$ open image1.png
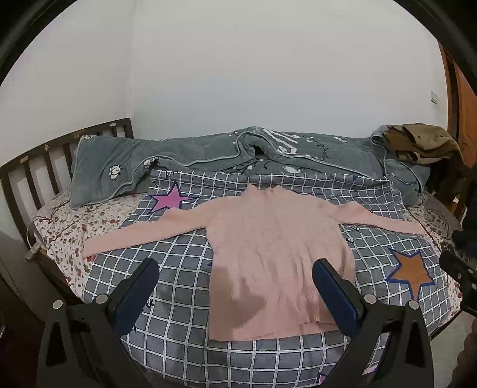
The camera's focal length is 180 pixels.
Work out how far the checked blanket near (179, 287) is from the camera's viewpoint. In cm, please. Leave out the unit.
33.5
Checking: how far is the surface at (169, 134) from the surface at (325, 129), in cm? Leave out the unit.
98.9
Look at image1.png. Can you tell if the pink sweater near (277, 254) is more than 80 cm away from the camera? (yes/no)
No.
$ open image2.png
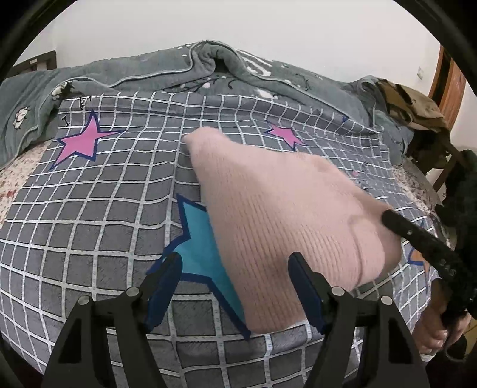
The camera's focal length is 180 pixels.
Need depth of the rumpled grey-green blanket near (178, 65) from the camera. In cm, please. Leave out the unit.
36.0
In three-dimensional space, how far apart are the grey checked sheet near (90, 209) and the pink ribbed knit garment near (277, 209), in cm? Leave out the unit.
22.2
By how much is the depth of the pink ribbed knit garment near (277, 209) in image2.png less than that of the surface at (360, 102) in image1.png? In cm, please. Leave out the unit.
64.0
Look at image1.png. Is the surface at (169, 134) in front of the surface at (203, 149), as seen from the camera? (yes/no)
No.
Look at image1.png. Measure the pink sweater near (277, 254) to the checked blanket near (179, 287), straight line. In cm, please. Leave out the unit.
22.0
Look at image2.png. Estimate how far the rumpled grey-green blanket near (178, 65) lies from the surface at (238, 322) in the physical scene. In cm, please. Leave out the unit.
54.7
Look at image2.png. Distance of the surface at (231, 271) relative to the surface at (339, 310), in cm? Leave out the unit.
9.8
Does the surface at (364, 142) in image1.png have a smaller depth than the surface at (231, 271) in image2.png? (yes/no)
No.
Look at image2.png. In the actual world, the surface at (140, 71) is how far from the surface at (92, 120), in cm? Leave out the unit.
17.7
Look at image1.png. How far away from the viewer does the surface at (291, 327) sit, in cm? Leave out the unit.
26.4
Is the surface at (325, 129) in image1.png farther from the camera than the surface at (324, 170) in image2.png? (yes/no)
Yes.
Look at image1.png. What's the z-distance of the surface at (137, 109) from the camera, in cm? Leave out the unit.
101.3
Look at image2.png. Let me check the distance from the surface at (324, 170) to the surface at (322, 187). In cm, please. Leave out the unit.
5.7
